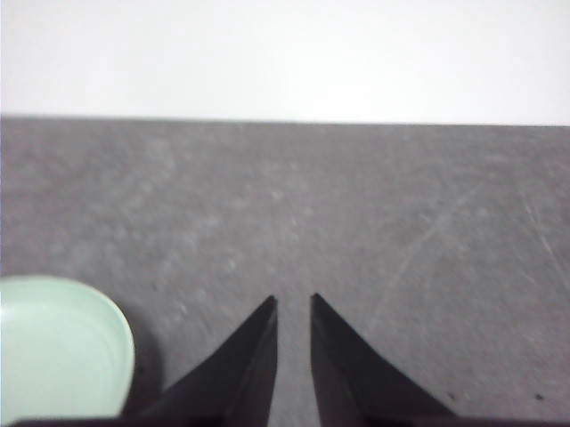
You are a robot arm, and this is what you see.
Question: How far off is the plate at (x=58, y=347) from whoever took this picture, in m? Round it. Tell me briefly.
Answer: The plate at (x=58, y=347) appears at a camera distance of 0.28 m.

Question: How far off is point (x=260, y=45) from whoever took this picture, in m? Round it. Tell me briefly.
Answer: Point (x=260, y=45) appears at a camera distance of 0.64 m.

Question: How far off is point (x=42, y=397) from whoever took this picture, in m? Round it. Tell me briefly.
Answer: Point (x=42, y=397) appears at a camera distance of 0.24 m.

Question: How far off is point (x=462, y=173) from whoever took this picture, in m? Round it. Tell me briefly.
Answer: Point (x=462, y=173) appears at a camera distance of 0.53 m.

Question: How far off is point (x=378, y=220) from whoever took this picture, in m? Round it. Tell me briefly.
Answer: Point (x=378, y=220) appears at a camera distance of 0.42 m.

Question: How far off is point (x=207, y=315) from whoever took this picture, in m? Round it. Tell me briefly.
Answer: Point (x=207, y=315) appears at a camera distance of 0.30 m.

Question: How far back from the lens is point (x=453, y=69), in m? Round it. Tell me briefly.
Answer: Point (x=453, y=69) appears at a camera distance of 0.64 m.

